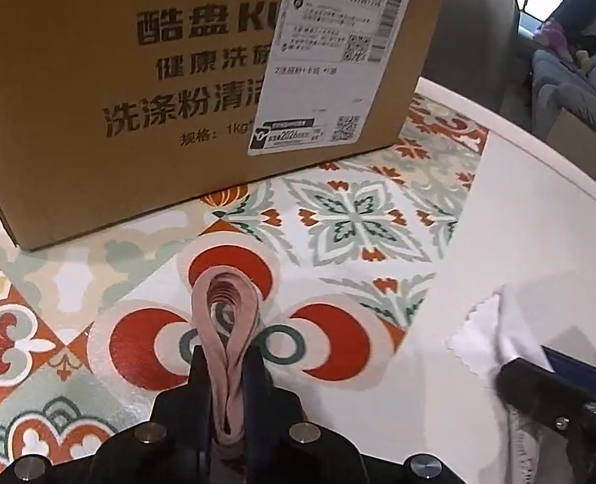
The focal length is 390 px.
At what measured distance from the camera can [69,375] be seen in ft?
0.376

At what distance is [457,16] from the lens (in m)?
0.365

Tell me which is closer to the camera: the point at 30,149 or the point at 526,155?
the point at 30,149

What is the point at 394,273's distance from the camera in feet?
0.573

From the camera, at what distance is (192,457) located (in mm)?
72

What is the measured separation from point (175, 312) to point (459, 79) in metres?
0.393

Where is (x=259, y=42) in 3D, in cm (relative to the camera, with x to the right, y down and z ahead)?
(-1.2, -7.7, 13.7)

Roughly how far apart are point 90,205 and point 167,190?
0.035 m

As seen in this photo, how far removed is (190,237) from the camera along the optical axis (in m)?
0.168

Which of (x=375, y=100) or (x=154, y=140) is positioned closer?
(x=154, y=140)

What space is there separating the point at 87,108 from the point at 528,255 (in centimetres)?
23.2

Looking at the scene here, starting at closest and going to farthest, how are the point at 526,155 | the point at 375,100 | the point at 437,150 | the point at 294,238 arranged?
1. the point at 294,238
2. the point at 375,100
3. the point at 437,150
4. the point at 526,155

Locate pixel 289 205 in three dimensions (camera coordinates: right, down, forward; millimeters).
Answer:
(-4, -18, 193)

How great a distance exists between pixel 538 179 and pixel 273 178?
0.720ft

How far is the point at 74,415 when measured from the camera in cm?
10.6

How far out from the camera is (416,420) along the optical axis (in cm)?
12.8

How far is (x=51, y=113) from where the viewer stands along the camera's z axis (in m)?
0.108

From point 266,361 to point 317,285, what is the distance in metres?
0.041

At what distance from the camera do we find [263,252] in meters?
0.169

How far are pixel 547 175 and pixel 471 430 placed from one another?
0.803 ft

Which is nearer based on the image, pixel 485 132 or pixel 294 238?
pixel 294 238

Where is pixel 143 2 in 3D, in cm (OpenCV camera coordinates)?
(-4.5, -7.7, 10.1)

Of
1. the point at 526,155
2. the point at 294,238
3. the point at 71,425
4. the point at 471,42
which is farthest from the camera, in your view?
the point at 471,42
